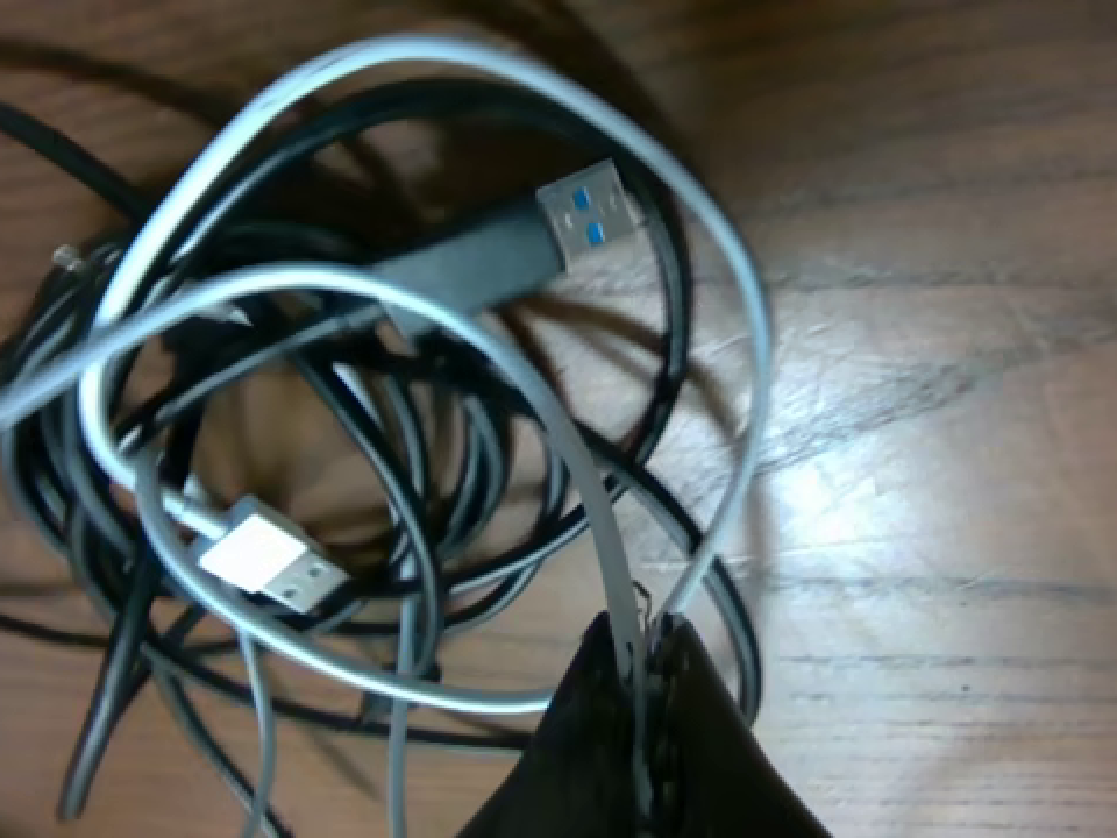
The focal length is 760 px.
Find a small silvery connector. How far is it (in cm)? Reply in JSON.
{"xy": [266, 557], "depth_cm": 14.8}
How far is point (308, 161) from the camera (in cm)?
12.9
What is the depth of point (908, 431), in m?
0.133
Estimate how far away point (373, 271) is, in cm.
11.4
